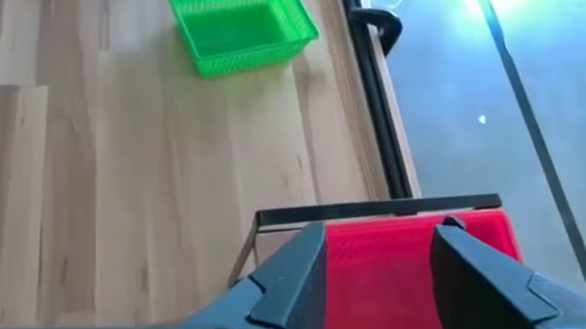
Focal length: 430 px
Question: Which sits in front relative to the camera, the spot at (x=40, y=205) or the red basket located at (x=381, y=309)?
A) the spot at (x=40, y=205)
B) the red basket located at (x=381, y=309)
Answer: B

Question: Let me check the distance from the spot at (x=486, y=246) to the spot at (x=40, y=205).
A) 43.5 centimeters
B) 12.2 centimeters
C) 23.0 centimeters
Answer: A

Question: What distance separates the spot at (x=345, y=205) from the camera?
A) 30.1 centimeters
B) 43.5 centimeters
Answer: A

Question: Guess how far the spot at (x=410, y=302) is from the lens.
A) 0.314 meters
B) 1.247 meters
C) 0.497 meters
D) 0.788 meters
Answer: A

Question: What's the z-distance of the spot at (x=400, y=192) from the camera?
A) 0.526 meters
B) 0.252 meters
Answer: A

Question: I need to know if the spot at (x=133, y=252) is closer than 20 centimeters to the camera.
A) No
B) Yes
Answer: A

